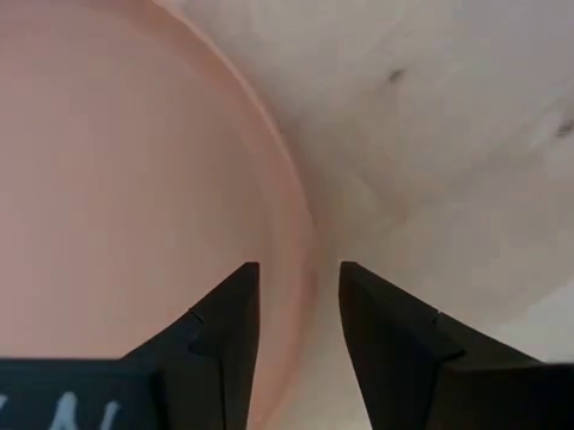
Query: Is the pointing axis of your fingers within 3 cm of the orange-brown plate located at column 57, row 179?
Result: Nope.
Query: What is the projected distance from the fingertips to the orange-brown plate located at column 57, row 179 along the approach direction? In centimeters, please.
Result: 2 cm.
